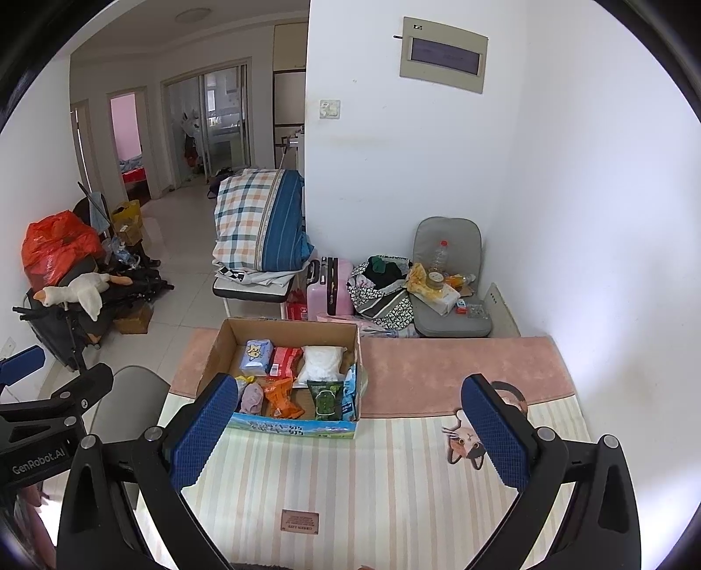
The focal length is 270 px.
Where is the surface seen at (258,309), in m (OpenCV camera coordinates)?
(-0.673, 0.094, 1.883)

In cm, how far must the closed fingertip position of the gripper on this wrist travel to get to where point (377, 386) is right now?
59.1

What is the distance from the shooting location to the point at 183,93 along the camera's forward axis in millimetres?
2895

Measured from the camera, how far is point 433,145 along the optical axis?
1.112 m

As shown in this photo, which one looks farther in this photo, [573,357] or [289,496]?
[573,357]

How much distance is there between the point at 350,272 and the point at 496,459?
1.393 metres

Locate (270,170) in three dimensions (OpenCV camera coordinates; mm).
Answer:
(-489, -760, 1454)

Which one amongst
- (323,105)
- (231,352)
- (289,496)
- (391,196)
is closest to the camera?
(289,496)

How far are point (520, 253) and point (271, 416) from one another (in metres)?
1.218

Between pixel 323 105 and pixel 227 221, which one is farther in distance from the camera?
pixel 227 221

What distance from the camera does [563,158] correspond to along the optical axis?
0.697 metres

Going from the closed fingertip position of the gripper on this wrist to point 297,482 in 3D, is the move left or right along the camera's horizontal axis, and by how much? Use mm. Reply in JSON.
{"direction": "left", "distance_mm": 119}

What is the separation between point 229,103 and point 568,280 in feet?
15.187

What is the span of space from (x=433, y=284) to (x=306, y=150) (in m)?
0.933

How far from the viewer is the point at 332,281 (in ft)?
4.527

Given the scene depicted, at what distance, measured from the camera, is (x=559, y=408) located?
61.1 centimetres

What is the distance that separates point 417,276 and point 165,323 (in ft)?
5.922

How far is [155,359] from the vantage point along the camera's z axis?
1442mm

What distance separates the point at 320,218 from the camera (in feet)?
4.616

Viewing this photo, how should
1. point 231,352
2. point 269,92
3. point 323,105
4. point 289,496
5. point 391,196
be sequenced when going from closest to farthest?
point 289,496 < point 231,352 < point 323,105 < point 391,196 < point 269,92

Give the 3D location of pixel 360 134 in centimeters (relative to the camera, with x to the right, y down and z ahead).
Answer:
(4.0, -75.5, 109.9)

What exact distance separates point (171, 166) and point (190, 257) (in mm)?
2588

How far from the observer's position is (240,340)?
27.83 inches

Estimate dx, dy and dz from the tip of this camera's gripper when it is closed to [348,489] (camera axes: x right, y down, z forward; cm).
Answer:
(-0.9, 37.6, 34.5)

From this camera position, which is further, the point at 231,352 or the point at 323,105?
the point at 323,105

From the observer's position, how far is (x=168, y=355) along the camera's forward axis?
148.6 centimetres

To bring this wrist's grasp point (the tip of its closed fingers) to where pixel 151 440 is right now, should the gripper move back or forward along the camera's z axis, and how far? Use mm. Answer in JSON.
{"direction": "back", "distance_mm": 71}
